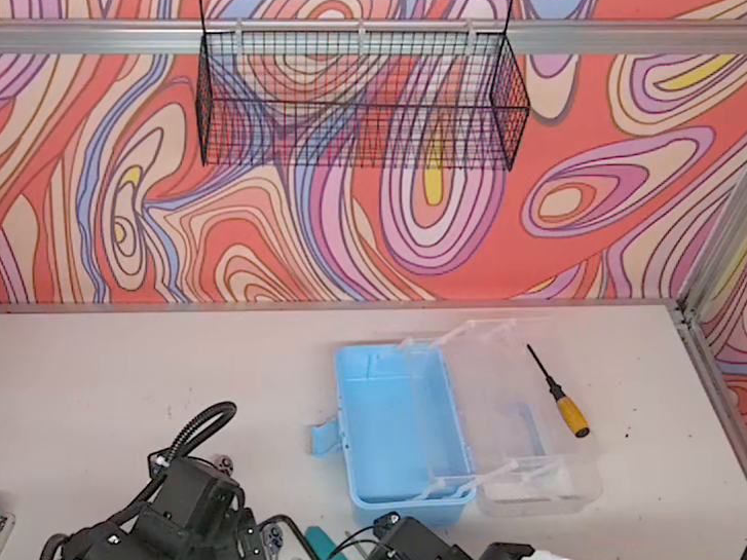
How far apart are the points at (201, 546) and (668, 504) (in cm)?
65.3
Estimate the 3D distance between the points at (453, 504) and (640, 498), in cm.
27.2
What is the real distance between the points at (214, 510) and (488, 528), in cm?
46.7
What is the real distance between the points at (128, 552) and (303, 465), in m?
0.483
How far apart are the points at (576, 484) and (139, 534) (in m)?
0.640
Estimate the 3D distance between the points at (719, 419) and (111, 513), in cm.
90.6
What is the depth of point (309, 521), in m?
0.990
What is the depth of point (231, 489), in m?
0.672
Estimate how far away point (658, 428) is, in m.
1.098
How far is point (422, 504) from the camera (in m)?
0.923
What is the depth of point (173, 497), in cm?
64.7
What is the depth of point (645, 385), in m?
1.149
